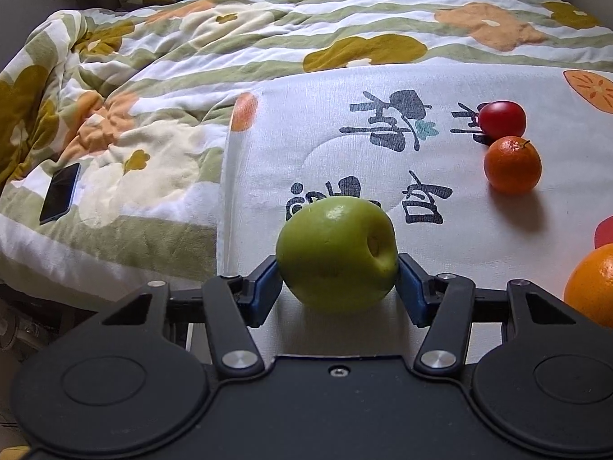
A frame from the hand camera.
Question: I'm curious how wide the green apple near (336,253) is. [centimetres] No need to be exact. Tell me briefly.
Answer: 5cm, roughly.

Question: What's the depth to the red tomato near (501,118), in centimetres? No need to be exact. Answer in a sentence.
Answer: Its depth is about 21cm.

